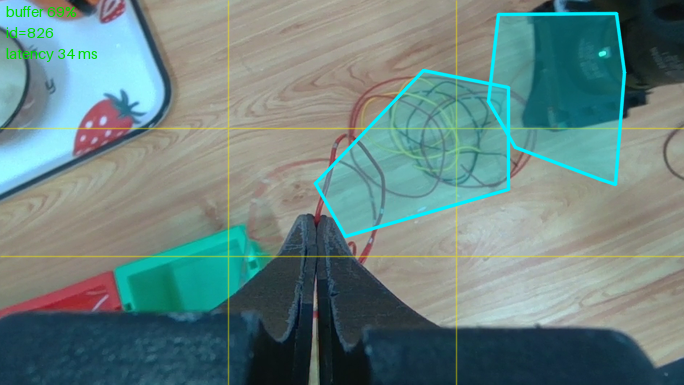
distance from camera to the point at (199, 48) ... 0.496 m
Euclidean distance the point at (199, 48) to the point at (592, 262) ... 0.451 m
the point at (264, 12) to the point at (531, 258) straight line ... 0.371 m
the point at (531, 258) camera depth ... 0.457 m
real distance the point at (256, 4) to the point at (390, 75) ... 0.168 m
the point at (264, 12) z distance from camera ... 0.498 m
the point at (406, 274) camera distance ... 0.459 m
